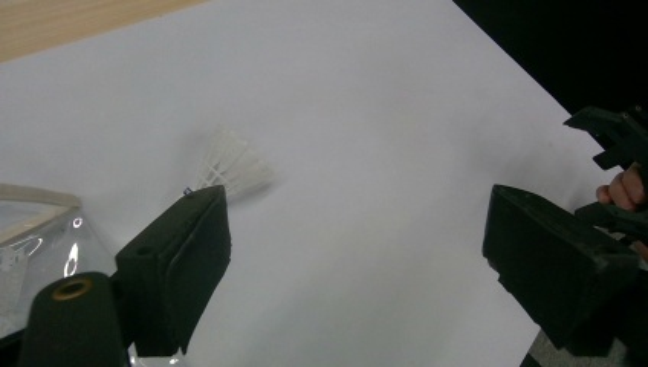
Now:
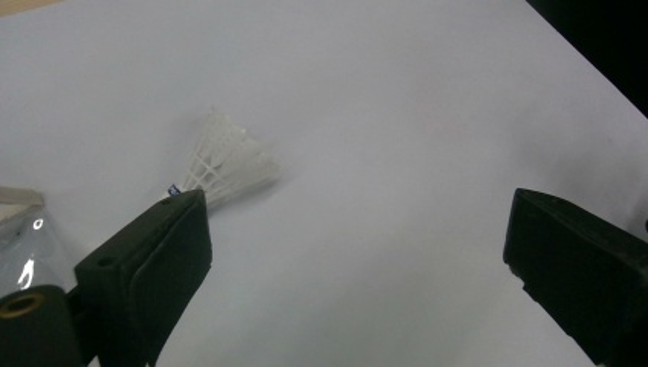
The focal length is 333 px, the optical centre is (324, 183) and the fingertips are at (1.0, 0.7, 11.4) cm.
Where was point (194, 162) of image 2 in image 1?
[205, 169]
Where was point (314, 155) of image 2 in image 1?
[301, 161]
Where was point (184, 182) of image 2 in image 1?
[197, 185]
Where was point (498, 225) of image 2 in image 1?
[468, 221]
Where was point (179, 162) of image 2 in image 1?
[191, 169]
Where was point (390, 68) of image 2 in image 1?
[363, 86]
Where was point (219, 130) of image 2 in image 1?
[225, 143]
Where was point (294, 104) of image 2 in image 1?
[283, 119]
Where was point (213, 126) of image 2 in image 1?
[220, 139]
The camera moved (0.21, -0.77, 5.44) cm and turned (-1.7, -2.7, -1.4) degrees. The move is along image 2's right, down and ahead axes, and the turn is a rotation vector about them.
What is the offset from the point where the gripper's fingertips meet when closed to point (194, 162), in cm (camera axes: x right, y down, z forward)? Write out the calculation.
Same point in image 1: (205, 169)
Lens distortion: small
Corrected for the turn = (205, 169) rotated by (1.7, 2.7, 1.4) degrees = (223, 157)
Parallax in x = 223 − 194 = 29 px
Pixels from centre = 223 − 324 = -101 px
Depth = (focal length × move right − pixels from centre × move ahead) / parallax = (333 × 0.21 − (-101) × 5.44) / 29 = (69.93 − (-549.44)) / 29 = 619.37 / 29 = 21.4 cm
Right of the camera = (x − centre x) × depth / focal length = (194 − 324) × 21.4 / 333 = -8.4 cm
Down from the camera = (y − centre y) × depth / focal length = (162 − 183) × 21.4 / 333 = -1.3 cm
From the fingertips = (right, down, depth) − fingertips = (-8.4, -1.3, 21.4) − (1.0, 0.7, 11.4) = (-9.4, -2.0, 10.0) cm
If I closed now, would that point be between the fingertips? no
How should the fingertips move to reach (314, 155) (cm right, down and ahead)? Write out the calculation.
Same point in image 1: (301, 161)
Lens distortion: small
Corrected for the turn = (301, 161) rotated by (1.7, 2.7, 1.4) degrees = (317, 151)
Parallax in y = 151 − 155 = -4 px, too small to triangulate
Estimated depth ≈ 27.4 cm
Right of the camera = (x − centre x) × depth / focal length = (314 − 324) × 27.4 / 333 = -0.8 cm
Down from the camera = (y − centre y) × depth / focal length = (155 − 183) × 27.4 / 333 = -2.3 cm
From the fingertips = (right, down, depth) − fingertips = (-0.8, -2.3, 27.4) − (1.0, 0.7, 11.4) = (-1.8, -3.0, 16.0) cm
If I closed now, would that point be between the fingertips? no
